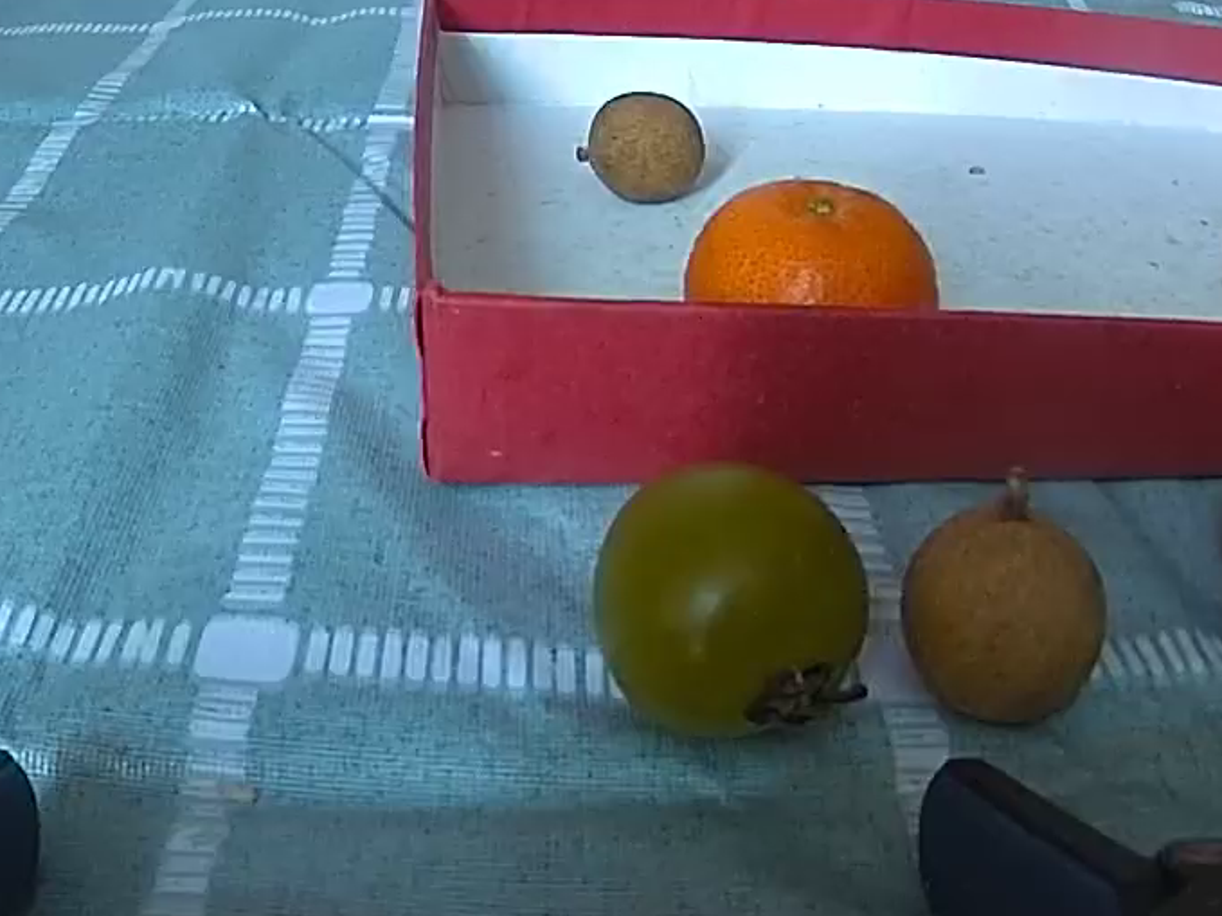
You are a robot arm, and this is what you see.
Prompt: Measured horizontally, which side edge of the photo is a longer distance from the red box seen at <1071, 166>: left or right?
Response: left

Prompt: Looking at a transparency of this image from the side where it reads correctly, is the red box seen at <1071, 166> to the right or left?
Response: right

